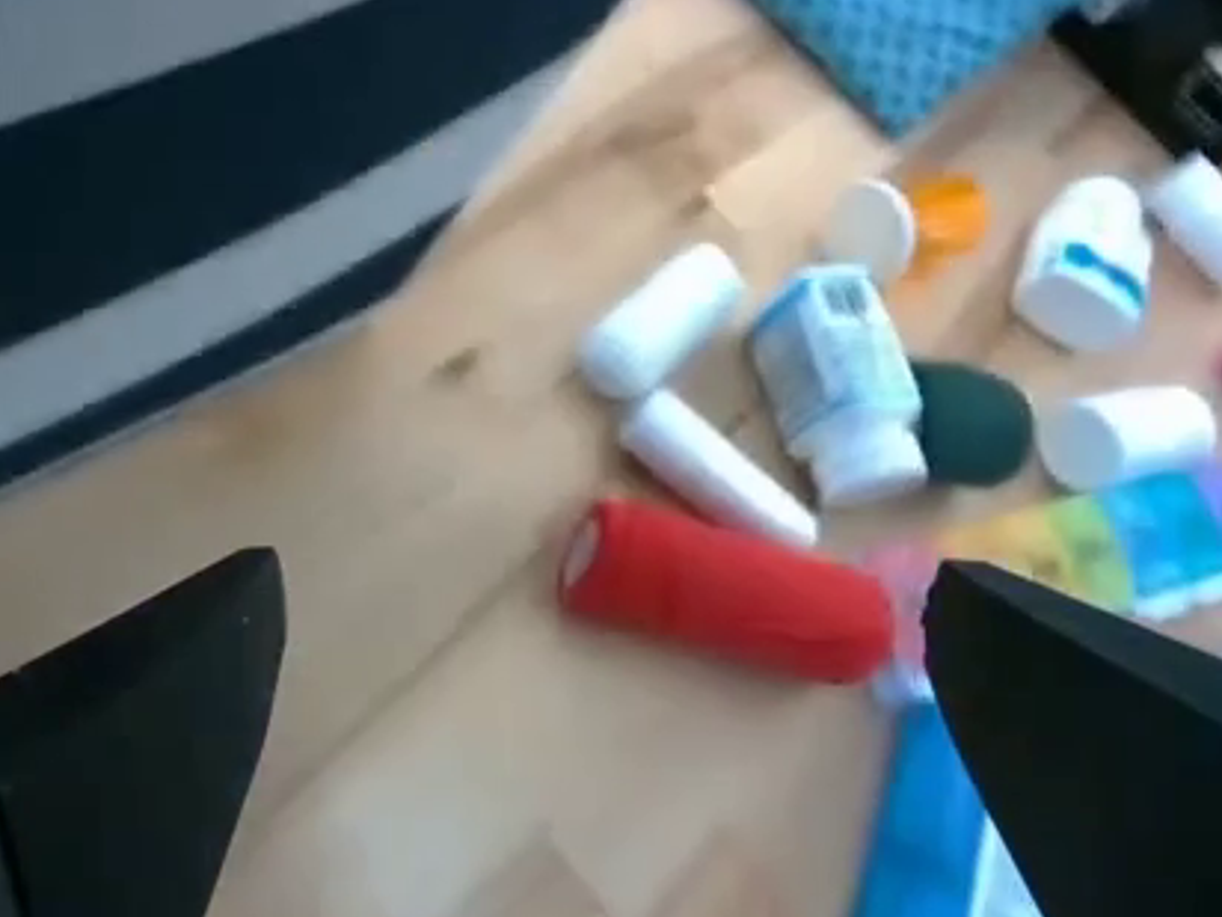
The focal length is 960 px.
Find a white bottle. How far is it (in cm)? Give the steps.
Pixel: (823, 339)
Opposite edges: (776, 411), (906, 361)
Size in pixels = sqrt((906 - 776)**2 + (411 - 361)**2) = 139 px
Actual size ~ 4.9 cm
Distance from the camera = focal length * actual size / size in pixels = 960 * 4.9 / 139 = 33.8 cm
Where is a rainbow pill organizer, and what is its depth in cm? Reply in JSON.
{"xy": [1152, 547], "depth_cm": 37.8}
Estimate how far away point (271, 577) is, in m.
0.10
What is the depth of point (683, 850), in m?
0.29
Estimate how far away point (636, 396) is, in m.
0.35
